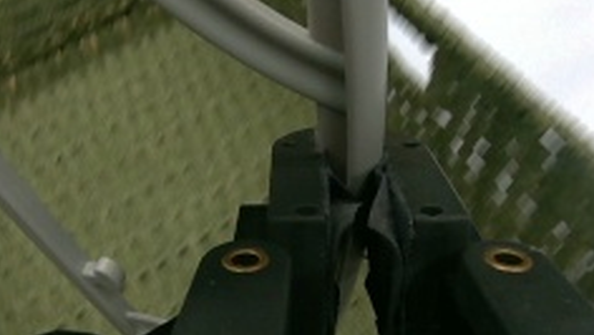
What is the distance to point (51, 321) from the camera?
0.921 ft

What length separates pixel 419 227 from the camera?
0.269ft

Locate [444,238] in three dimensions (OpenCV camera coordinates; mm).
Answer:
(23, 11, 83)

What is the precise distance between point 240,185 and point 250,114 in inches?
1.95

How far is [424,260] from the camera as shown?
0.083m

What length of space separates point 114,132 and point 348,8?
0.285 metres

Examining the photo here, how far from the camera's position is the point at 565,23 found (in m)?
0.347

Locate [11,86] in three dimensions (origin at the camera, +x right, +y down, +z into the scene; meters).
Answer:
(-0.190, -0.053, 0.372)

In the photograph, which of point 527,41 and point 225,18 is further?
point 527,41

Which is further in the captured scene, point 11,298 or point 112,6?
point 112,6

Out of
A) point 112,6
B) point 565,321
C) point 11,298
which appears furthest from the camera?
point 112,6

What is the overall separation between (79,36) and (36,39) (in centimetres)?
2.8

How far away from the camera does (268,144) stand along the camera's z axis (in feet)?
1.058

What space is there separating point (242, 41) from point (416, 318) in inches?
2.04

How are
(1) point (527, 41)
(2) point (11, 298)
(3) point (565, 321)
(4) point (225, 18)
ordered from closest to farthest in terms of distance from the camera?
(3) point (565, 321)
(4) point (225, 18)
(2) point (11, 298)
(1) point (527, 41)

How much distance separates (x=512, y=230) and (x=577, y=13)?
0.203m

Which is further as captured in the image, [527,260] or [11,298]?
[11,298]

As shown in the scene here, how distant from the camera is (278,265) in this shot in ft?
0.246

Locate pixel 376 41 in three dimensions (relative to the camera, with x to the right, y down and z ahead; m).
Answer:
(0.012, -0.020, 0.086)

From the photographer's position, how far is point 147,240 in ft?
0.977

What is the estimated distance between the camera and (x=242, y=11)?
0.086m

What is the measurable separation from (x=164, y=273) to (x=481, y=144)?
0.565 feet

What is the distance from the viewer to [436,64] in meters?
0.218
